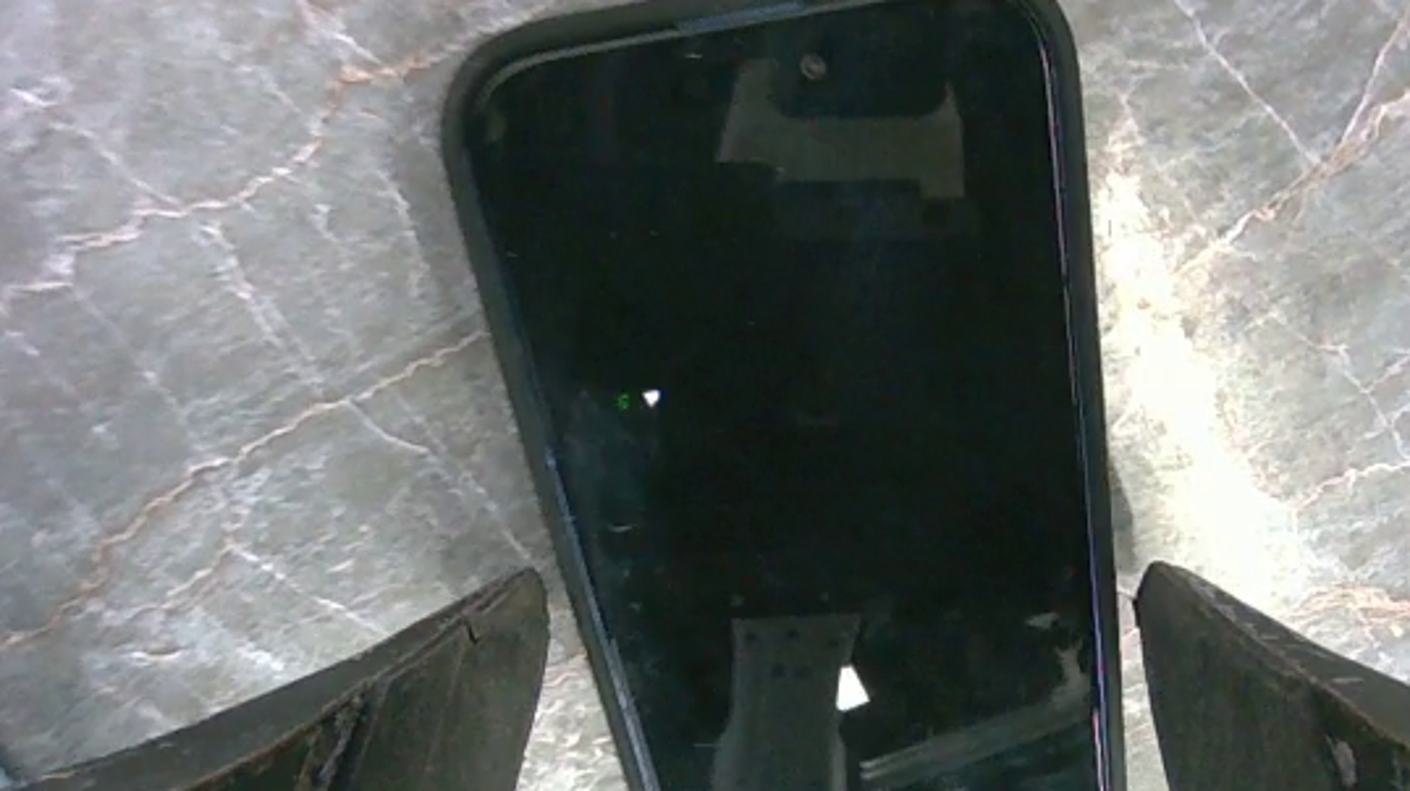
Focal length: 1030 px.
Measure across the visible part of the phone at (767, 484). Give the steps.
Physical size ≈ 7.7 cm
Opposite edges: (548, 522), (1101, 428)
Apparent size = √((1101 - 548)² + (522 - 428)²) = 561 px
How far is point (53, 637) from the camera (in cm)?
15.5
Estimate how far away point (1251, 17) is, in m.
0.13
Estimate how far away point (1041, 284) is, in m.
0.13
